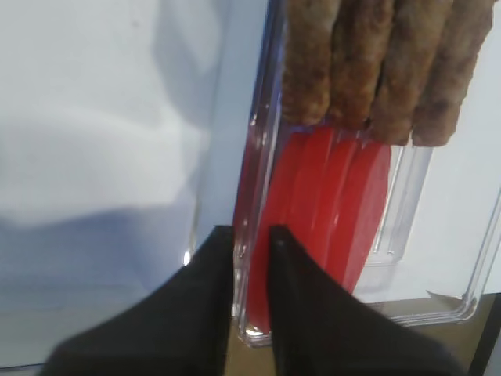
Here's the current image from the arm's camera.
what move, relative to the hand itself, reaches the tomato slices at x=329, y=204 -> 1.1 inches to the right / 0.4 inches up / 0.7 inches forward.
Compute the distance between the fingertips and the brown patties at x=376, y=62. -> 2.8 inches.
